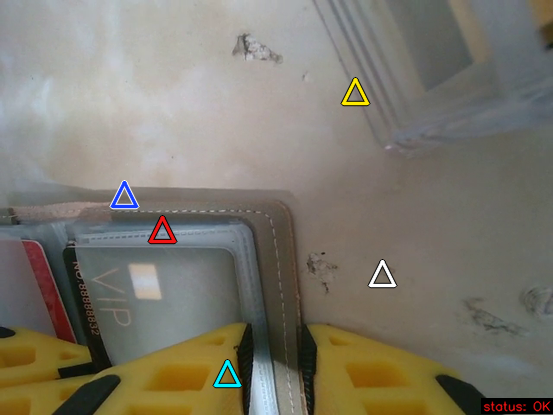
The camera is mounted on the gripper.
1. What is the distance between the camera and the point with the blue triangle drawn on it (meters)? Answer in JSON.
{"estimate_m": 0.108}
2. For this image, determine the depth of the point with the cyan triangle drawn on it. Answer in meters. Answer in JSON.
{"estimate_m": 0.068}
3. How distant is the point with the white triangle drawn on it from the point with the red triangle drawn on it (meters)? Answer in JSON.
{"estimate_m": 0.058}
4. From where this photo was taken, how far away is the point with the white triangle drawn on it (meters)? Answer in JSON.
{"estimate_m": 0.079}
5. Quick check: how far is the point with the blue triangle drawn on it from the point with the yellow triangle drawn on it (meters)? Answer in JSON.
{"estimate_m": 0.078}
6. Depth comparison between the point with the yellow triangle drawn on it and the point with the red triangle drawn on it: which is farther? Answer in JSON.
{"estimate": "point with the red triangle drawn on it"}
